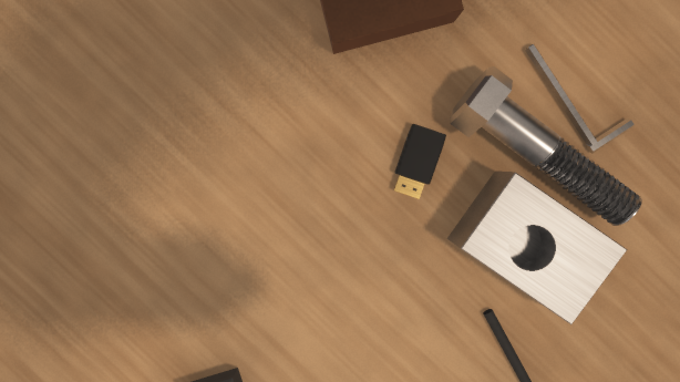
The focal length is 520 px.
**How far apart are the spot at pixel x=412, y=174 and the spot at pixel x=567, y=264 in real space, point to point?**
0.086 metres

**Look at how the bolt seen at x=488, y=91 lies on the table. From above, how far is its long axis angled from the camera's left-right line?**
37 degrees

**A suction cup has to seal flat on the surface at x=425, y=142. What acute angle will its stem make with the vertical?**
0 degrees

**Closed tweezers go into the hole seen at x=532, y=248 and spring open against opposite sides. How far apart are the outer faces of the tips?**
0.022 metres

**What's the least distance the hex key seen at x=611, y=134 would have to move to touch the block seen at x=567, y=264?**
0.036 metres

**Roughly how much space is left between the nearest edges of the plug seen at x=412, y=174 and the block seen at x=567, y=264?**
0.026 metres

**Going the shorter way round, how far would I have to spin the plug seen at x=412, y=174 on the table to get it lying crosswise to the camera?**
71 degrees

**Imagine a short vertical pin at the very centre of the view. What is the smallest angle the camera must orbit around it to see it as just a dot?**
3 degrees

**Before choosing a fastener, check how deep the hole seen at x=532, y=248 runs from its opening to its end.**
0.019 metres

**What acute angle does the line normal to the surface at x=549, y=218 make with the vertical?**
0 degrees

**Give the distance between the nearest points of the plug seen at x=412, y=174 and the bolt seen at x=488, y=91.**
0.008 metres

